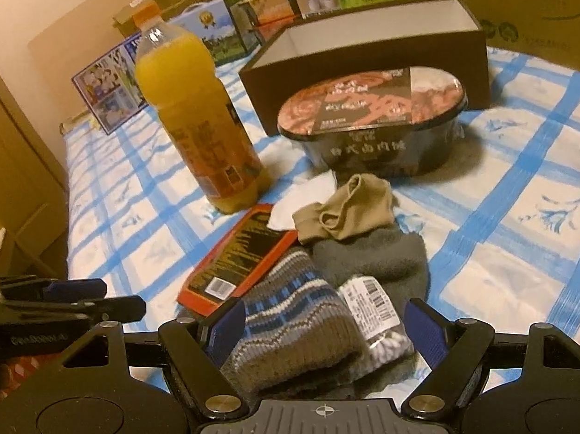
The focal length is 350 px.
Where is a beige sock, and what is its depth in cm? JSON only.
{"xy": [360, 206], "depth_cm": 33.3}
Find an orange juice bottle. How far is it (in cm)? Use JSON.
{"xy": [174, 70], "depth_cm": 31.2}
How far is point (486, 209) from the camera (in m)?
0.315
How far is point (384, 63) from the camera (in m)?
0.403
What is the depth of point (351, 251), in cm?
31.6
